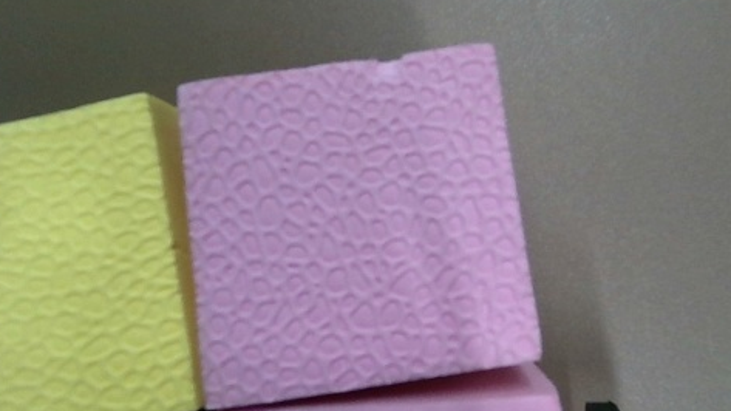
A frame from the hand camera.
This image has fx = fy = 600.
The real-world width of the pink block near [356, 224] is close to 6.0 centimetres.
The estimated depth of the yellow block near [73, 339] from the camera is 10.6 centimetres.
